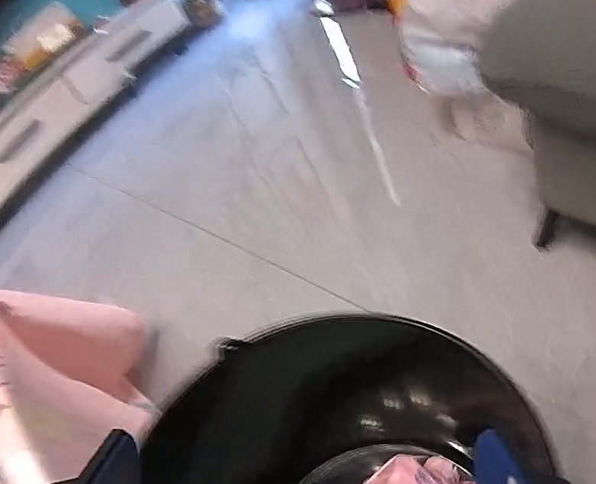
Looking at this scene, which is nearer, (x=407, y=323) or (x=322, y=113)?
(x=407, y=323)

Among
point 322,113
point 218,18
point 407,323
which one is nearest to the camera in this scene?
point 407,323

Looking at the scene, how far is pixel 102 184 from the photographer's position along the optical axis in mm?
1503

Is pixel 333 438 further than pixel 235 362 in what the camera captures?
Yes

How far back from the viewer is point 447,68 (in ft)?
2.640

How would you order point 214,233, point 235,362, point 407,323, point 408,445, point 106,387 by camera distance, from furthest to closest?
point 214,233 → point 106,387 → point 408,445 → point 235,362 → point 407,323

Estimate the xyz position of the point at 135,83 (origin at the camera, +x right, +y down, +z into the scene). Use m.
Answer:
(-0.738, -0.738, 1.989)

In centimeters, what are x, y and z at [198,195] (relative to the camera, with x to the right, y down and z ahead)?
(-25.8, -12.4, 120.7)

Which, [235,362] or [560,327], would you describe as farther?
[560,327]

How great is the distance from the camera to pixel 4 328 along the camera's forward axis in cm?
46.1

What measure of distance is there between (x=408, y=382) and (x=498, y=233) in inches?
23.44

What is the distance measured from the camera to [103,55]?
1807 millimetres

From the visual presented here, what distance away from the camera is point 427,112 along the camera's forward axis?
3.553 ft

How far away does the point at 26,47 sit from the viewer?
1.749 metres

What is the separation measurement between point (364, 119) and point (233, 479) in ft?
3.301

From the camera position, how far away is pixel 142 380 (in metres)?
0.854

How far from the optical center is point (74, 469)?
0.972 ft

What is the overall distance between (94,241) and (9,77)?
1.125 meters

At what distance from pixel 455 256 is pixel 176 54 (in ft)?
6.091

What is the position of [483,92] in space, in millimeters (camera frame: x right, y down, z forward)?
(337, -287, 801)

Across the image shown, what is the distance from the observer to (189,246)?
3.519 feet

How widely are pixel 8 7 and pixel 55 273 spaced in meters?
1.353

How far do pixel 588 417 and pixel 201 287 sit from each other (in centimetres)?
75.8
